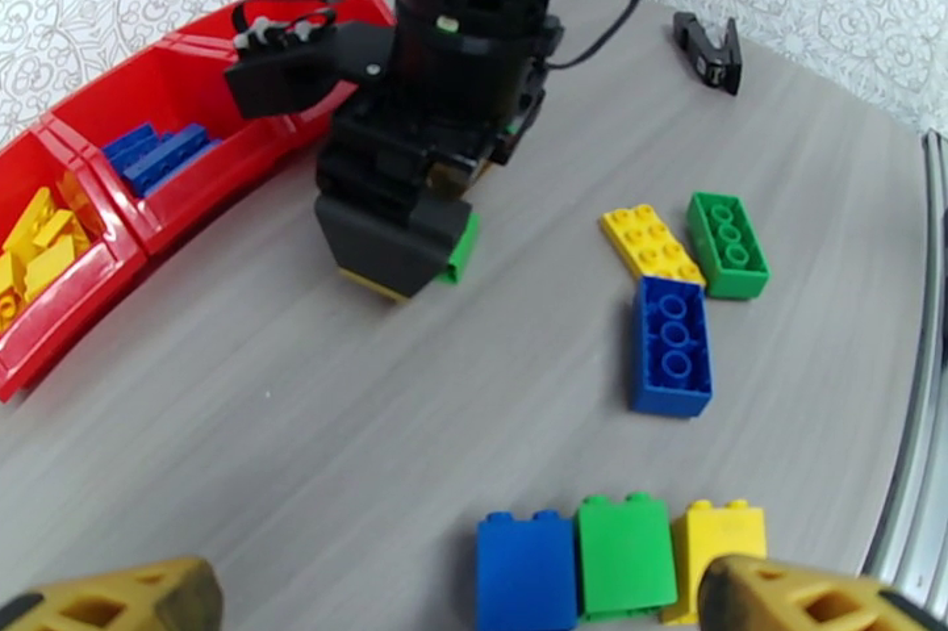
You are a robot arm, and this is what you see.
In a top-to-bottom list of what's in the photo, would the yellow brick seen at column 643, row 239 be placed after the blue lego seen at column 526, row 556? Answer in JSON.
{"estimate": "no"}
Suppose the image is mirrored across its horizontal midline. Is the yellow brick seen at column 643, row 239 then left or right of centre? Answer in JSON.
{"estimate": "right"}
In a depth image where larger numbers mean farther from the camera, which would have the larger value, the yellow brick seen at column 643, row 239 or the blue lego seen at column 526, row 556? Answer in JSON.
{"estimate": "the yellow brick"}
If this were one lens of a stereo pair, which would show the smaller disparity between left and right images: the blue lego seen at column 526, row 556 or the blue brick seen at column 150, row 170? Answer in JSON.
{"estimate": "the blue brick"}
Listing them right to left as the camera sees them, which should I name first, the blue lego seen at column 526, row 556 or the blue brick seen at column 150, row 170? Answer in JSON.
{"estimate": "the blue lego"}
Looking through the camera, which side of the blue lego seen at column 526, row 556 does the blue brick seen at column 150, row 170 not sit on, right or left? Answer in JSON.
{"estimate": "right"}
